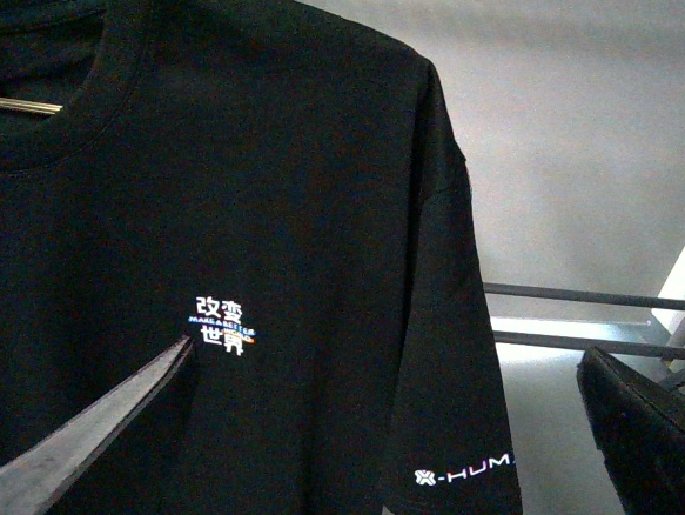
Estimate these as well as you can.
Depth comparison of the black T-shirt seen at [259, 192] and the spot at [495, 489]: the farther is the spot at [495, 489].
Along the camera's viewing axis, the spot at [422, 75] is 25 cm out.
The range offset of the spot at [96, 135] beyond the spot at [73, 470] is 18 cm.
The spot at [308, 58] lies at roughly 24 cm from the camera.
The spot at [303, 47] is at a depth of 24 cm.
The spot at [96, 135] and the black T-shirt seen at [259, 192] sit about 9 cm from each other.
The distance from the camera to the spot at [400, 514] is 32 cm.
